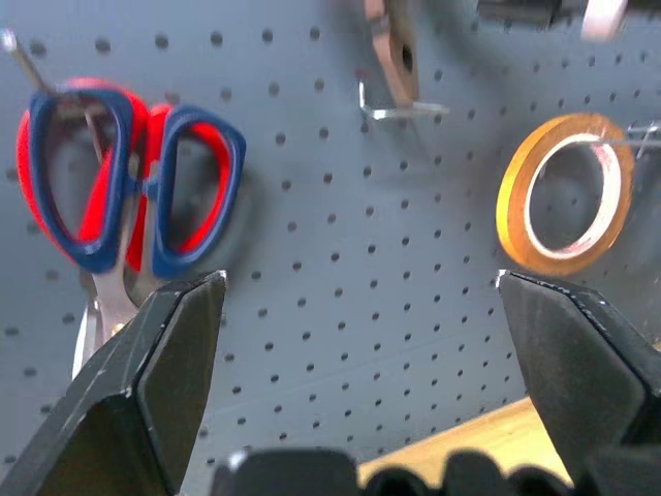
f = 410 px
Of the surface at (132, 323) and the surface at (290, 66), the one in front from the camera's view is the surface at (132, 323).
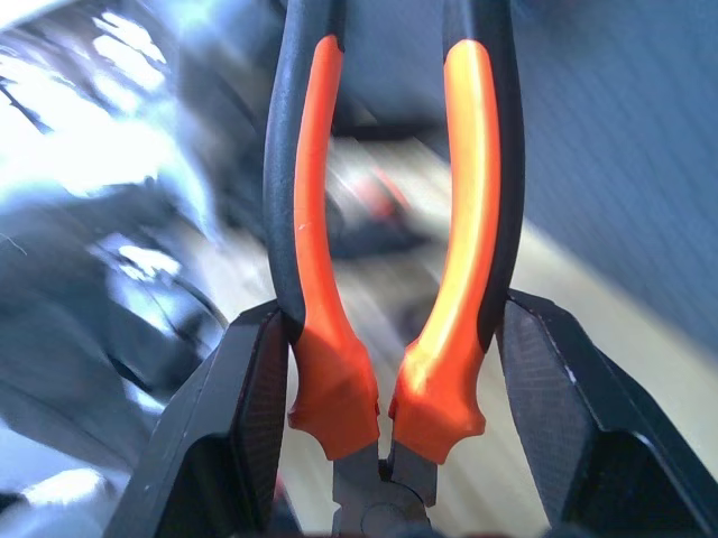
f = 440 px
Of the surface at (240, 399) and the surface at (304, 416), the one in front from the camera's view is the surface at (240, 399).
